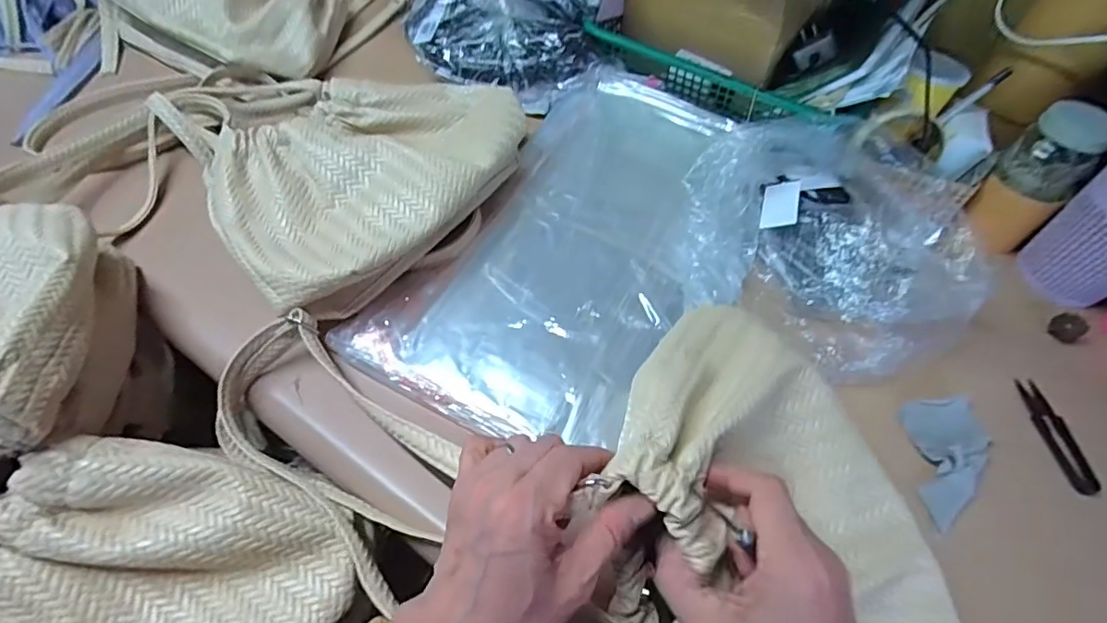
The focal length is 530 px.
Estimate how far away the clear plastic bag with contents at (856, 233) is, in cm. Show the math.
Edges: (681, 261), (988, 262)
Actual size ~ 28.3 cm
Apparent size = sqrt((988 - 681)**2 + (262 - 261)**2) = 307 px
Depth = focal length * actual size / apparent size = 530 * 28.3 / 307 = 48.9 cm
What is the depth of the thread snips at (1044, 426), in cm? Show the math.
Edges: (1019, 379), (1091, 495)
Actual size ~ 11.5 cm
Apparent size = sqrt((1091 - 1019)**2 + (495 - 379)**2) = 137 px
Depth = focal length * actual size / apparent size = 530 * 11.5 / 137 = 44.5 cm
